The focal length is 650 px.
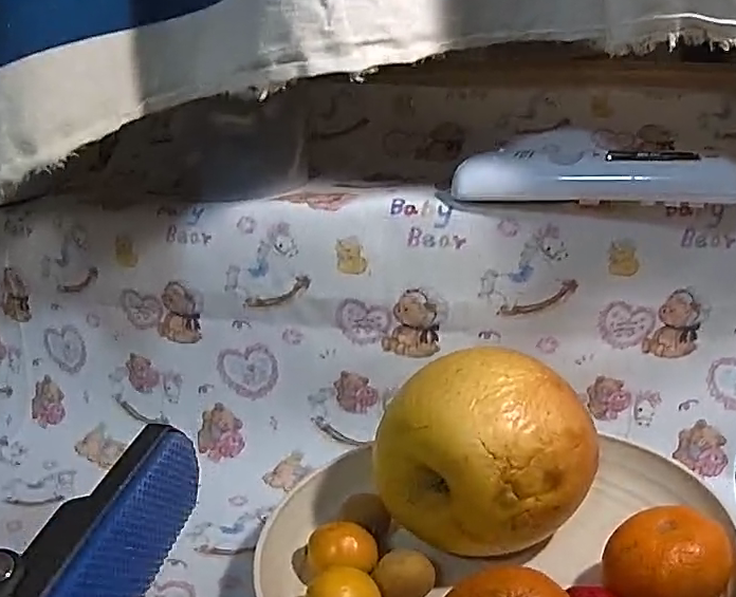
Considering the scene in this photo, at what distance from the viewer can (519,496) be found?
225 millimetres

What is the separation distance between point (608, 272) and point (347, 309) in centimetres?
13.2

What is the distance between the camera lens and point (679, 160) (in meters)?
0.268

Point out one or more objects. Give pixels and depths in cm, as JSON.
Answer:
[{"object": "big yellow pomelo", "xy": [483, 449], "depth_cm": 22.7}, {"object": "cream plate", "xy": [627, 474], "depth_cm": 28.8}]

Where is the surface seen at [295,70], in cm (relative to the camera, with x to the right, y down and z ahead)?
(-3.1, -9.0, 24.7)

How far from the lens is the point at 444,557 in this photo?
262 mm

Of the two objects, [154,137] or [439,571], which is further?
[154,137]

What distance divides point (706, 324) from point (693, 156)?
86 millimetres

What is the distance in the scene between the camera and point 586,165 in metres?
0.279

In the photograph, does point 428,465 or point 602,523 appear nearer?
point 428,465

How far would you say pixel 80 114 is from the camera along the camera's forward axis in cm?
25.9

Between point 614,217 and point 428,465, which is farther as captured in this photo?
point 614,217

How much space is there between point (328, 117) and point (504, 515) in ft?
0.972

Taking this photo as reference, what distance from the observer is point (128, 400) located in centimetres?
38.1

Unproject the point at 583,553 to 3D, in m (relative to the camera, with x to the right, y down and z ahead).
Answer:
(0.090, 0.113, 0.256)

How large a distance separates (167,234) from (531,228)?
0.192 m

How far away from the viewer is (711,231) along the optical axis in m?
0.277

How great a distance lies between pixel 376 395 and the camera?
0.344m
